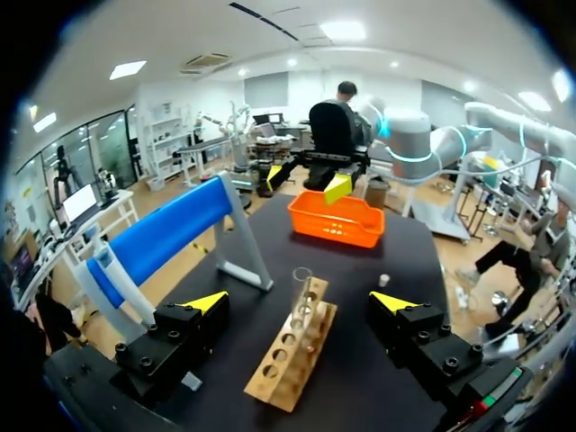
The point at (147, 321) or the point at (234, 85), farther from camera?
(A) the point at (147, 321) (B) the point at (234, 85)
B
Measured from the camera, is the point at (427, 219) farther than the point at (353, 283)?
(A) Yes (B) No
A
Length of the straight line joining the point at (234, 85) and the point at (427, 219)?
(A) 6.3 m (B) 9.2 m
A
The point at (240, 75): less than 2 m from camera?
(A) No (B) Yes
A
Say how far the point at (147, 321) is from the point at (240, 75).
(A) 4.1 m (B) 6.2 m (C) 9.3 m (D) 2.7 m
B
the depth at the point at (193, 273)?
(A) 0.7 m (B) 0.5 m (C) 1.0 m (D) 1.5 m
B
